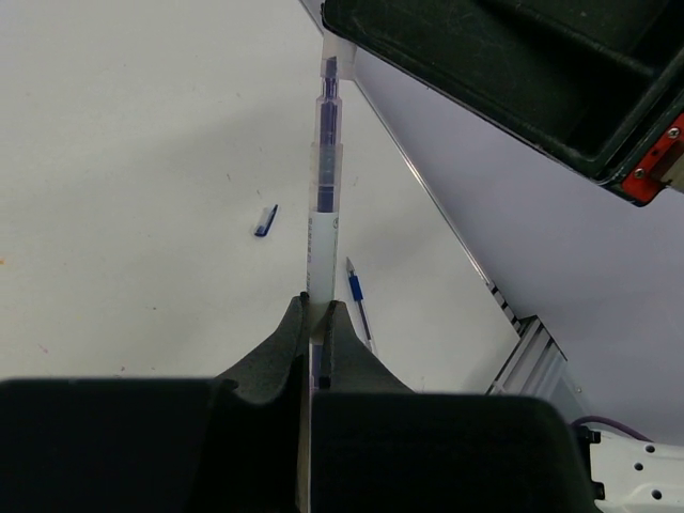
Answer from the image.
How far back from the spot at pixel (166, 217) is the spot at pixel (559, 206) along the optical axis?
19.5 cm

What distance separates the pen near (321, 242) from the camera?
13.9 cm

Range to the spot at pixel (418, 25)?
10.6 cm

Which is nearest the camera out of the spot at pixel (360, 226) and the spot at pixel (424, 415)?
the spot at pixel (424, 415)

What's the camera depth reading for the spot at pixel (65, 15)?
41.5 cm

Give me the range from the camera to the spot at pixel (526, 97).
10.6 cm

